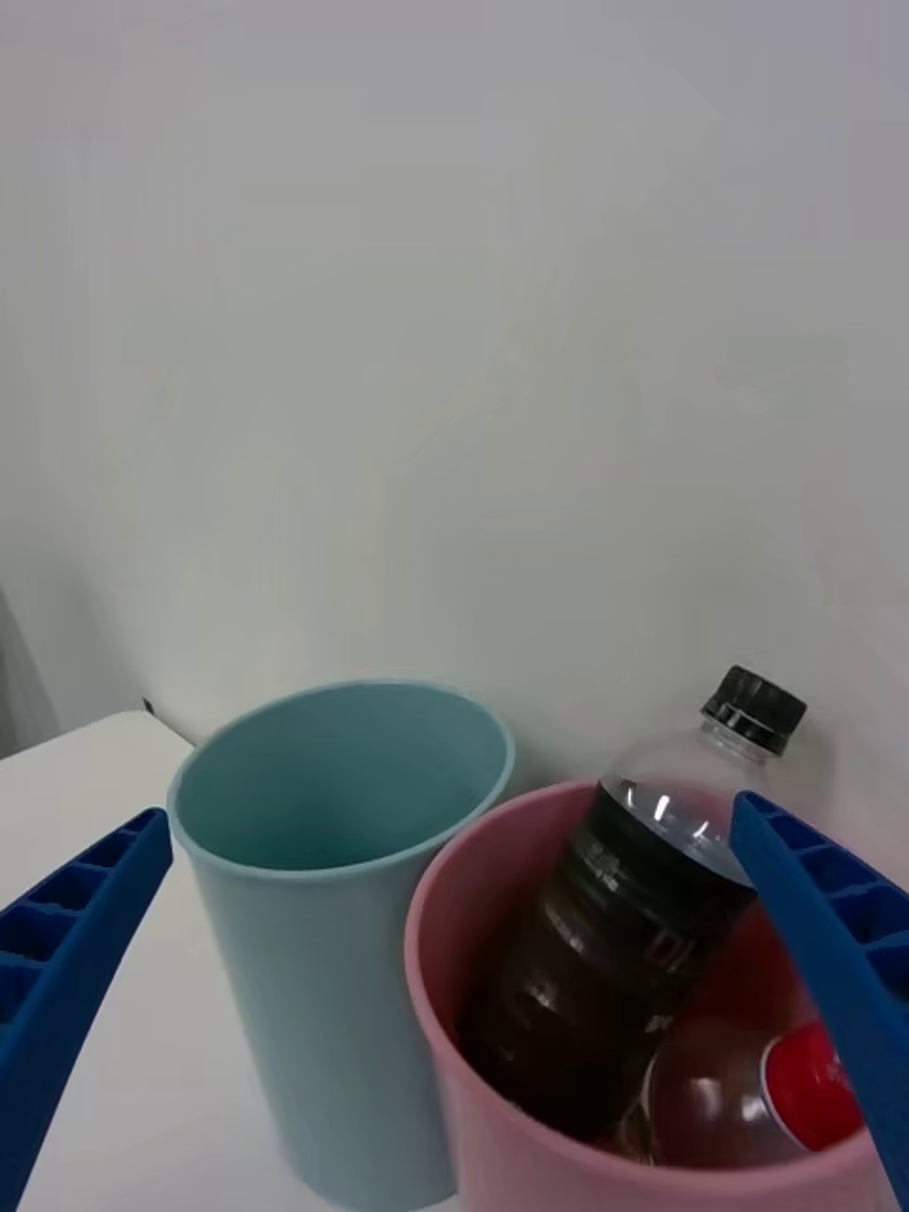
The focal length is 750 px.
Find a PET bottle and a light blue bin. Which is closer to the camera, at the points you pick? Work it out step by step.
PET bottle: pixel (618, 926), depth ~ 25.5 cm
Light blue bin: pixel (320, 911), depth ~ 29.3 cm
Compare the depths: 25.5 < 29.3
Closer to the camera: PET bottle
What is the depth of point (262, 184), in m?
0.429
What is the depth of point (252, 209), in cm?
44.3
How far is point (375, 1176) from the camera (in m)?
0.364
